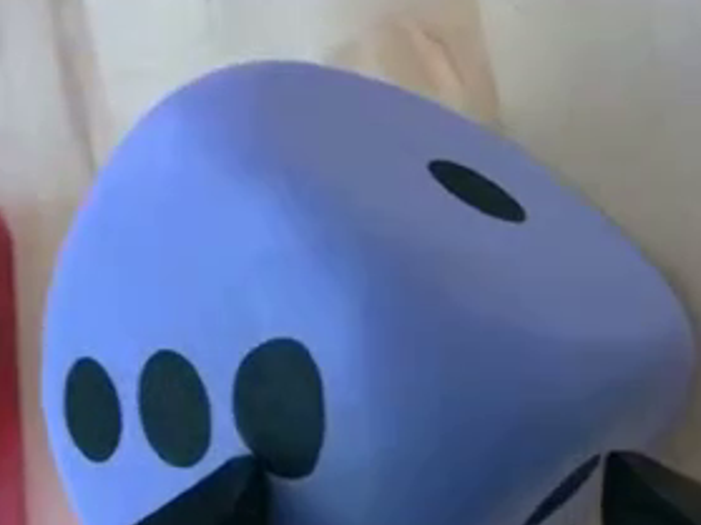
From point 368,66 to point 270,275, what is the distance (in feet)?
0.309

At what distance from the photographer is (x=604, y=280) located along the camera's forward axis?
0.125 m

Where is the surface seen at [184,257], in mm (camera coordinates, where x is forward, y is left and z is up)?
(116, 23, 1)

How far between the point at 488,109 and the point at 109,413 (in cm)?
9.4

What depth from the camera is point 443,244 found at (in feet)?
0.349

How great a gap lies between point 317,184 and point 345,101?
0.027 m

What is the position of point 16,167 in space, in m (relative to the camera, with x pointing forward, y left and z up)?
(0.284, 0.114, 0.032)

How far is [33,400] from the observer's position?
298mm

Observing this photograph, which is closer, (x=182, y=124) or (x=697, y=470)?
(x=182, y=124)

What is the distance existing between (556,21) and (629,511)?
9.8 centimetres

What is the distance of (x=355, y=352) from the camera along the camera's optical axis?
0.315 feet

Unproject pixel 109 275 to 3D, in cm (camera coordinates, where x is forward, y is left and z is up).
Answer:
(13.0, 3.8, -0.2)

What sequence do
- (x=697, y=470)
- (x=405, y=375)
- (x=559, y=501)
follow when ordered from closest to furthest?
(x=405, y=375)
(x=559, y=501)
(x=697, y=470)

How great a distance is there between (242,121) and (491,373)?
0.169 ft

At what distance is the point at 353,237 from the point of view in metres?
0.103

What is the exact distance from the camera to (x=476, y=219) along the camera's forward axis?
11.8 centimetres

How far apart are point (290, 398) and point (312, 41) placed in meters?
0.117

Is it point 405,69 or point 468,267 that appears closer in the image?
point 468,267

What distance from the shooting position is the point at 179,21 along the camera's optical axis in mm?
225

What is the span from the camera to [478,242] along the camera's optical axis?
0.112 metres

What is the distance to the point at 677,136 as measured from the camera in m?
0.144

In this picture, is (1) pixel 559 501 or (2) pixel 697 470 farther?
(2) pixel 697 470

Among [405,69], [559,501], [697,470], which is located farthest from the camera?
[405,69]
